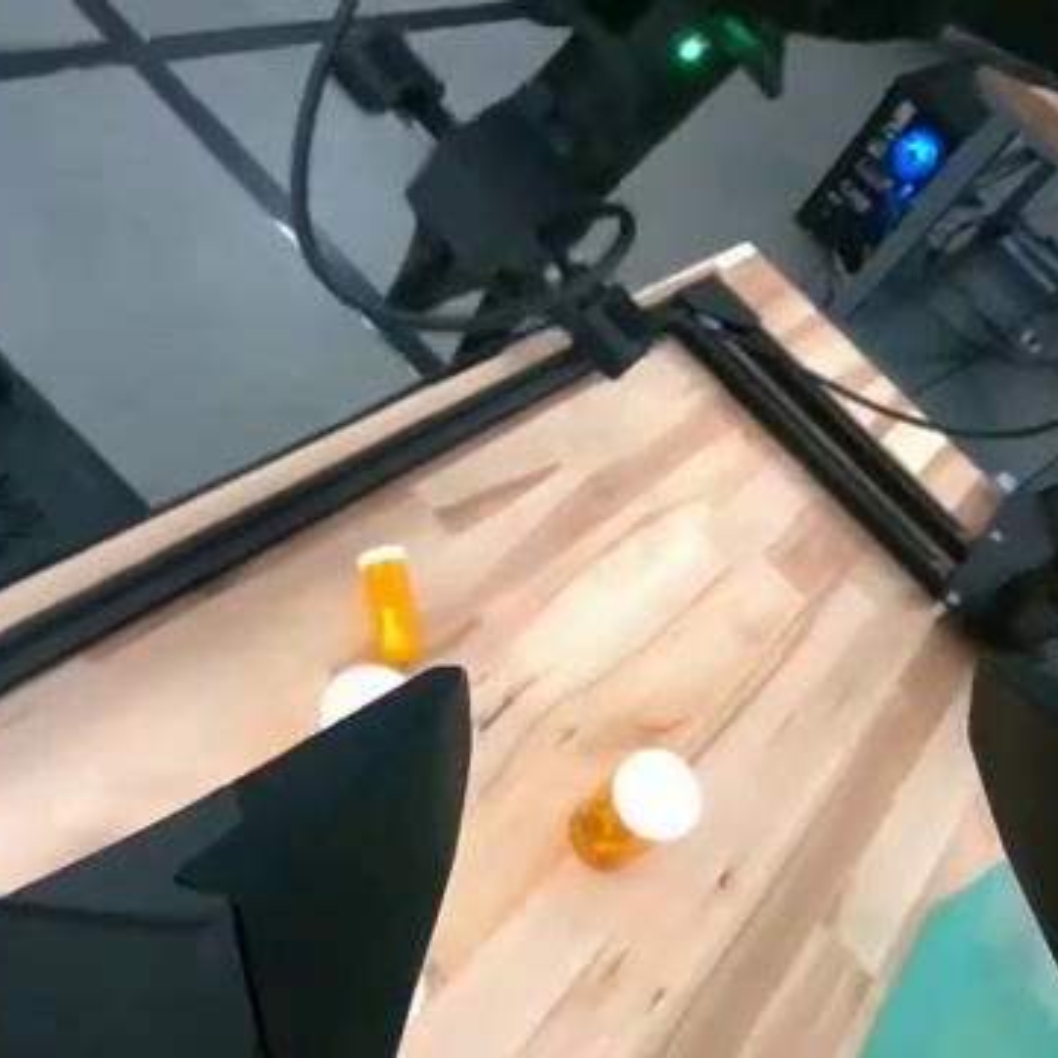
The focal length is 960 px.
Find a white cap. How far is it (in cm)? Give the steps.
Pixel: (656, 783)
Edge pixels: (656, 750), (656, 841)
Span in pixels = 841 - 750 = 91 px
Actual span ~ 4.4 cm
Depth = focal length * actual span / span in pixels = 960 * 4.4 / 91 = 46.4 cm
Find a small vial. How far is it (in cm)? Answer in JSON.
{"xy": [389, 601], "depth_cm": 50.8}
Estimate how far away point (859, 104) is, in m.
3.523
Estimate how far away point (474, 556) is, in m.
0.569
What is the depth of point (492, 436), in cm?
62.9
